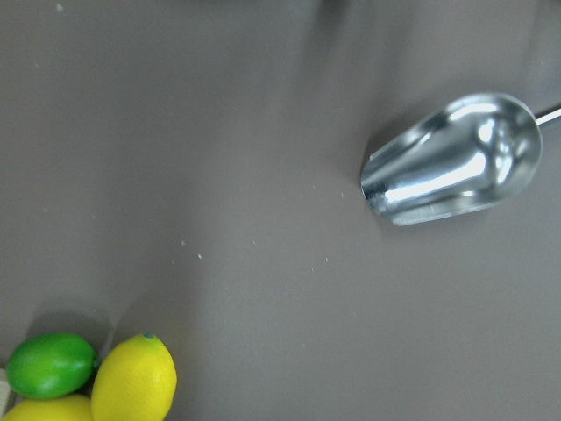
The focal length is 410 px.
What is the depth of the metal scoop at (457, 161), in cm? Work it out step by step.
Physical size ≈ 15.3 cm
Endpoints: (370, 205), (538, 121)
Size in the image = √((538 - 370)² + (205 - 121)²) = 188 px
Distance from the camera = focal length · physical size / size in the image = 410 · 15.3 / 188 = 33.4 cm
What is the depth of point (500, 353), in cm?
40.2
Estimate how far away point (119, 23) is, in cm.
34.5
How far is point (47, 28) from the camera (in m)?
0.341
